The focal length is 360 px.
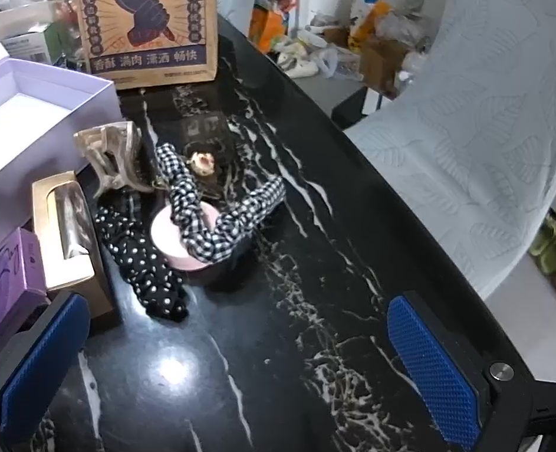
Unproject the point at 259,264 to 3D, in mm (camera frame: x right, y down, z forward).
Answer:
(-13, 27, 252)

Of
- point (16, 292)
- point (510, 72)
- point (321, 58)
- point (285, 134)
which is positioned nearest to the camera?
point (16, 292)

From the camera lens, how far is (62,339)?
0.285 ft

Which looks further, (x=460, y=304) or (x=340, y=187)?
(x=340, y=187)

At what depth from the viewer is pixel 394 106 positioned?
2.578 feet

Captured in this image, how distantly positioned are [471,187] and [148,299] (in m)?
0.66

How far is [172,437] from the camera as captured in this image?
6.84 inches

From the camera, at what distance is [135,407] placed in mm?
181

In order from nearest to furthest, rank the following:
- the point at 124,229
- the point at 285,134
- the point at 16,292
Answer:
the point at 16,292 < the point at 124,229 < the point at 285,134

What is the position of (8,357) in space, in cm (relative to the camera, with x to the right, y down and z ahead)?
(-6.4, 3.5, 6.7)

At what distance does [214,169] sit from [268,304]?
120mm

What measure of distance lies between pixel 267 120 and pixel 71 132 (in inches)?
7.52

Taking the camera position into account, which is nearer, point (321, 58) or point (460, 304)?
point (460, 304)

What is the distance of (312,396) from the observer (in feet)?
0.64

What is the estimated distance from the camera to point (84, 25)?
30.3cm

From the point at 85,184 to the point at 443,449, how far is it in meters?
0.34

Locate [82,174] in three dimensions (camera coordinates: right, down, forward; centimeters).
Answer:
(-17.7, -4.4, 29.3)

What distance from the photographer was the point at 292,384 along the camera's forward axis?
201 millimetres

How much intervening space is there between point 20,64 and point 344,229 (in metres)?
0.42

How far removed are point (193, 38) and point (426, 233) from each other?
1.013 ft

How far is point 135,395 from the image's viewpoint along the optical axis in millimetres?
186

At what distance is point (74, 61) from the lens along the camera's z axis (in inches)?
17.17

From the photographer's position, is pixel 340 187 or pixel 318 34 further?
pixel 318 34
